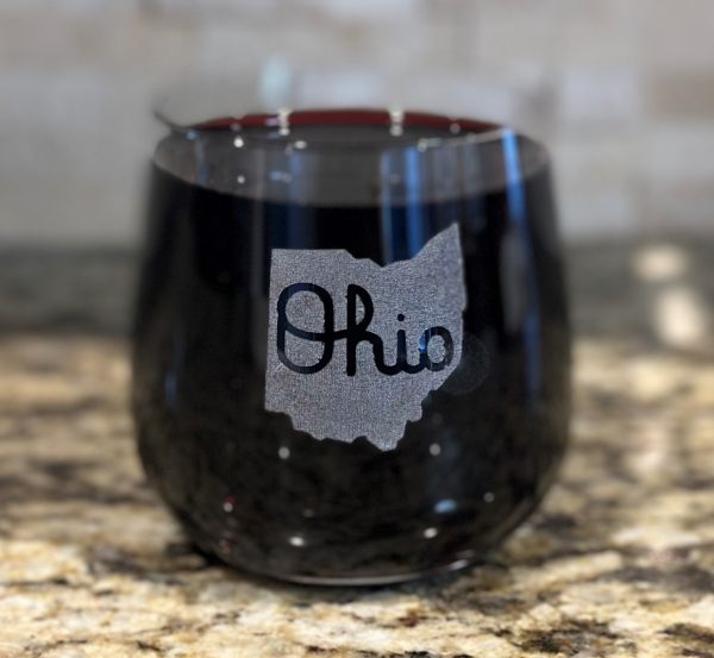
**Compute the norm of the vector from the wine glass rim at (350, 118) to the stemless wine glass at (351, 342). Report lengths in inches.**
3.1 inches

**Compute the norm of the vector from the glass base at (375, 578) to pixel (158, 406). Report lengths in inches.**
2.4 inches

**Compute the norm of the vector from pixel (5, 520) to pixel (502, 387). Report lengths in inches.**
5.2 inches

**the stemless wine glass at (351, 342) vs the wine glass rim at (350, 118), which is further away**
the wine glass rim

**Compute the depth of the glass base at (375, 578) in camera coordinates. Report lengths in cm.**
39.2 centimetres

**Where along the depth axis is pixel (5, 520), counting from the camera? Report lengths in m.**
0.439 metres

